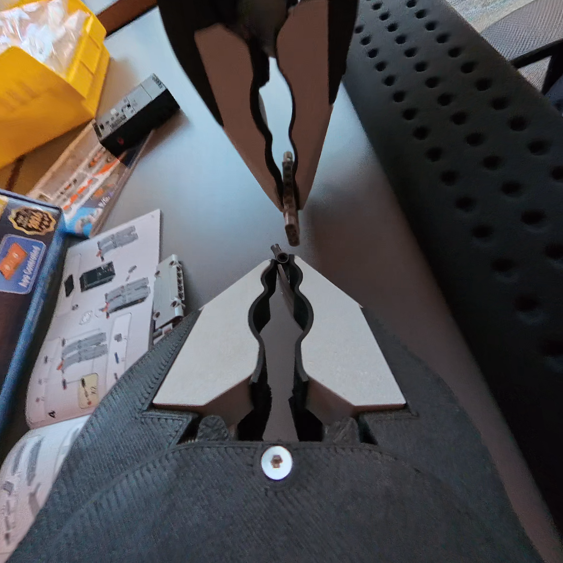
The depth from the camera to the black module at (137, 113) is 31.3 centimeters.
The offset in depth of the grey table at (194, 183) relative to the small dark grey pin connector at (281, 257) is 13.2 centimeters.
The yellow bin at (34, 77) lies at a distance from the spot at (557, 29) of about 65.5 centimeters.
